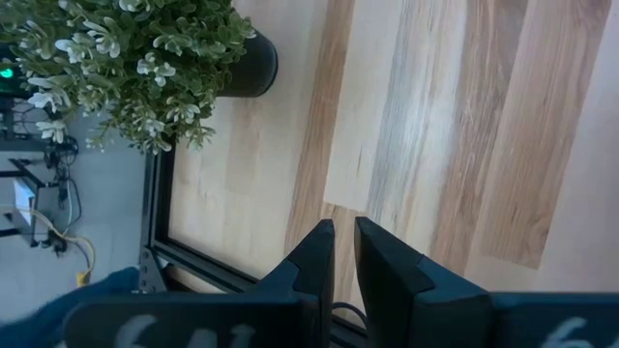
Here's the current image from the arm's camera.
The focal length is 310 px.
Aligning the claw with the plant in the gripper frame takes 12.4 cm left and 5.8 cm up.
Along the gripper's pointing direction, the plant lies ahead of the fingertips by 6.7 cm.
